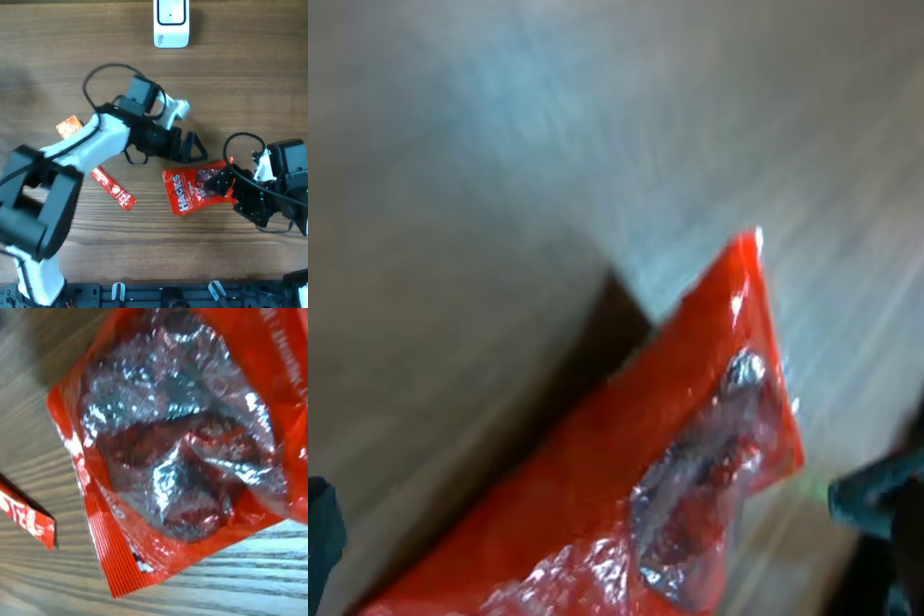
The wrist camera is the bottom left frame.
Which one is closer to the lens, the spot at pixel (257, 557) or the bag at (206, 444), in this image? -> Closer: the bag at (206, 444)
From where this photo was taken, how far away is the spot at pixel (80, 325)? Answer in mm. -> Close to 176 mm.
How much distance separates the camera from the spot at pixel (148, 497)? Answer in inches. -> Around 5 in.
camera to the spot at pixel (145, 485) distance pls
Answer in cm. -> I'd estimate 13 cm.
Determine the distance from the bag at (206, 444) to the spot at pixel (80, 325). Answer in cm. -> 10 cm
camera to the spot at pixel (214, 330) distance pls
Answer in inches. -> The camera is 4 in from the spot at pixel (214, 330).
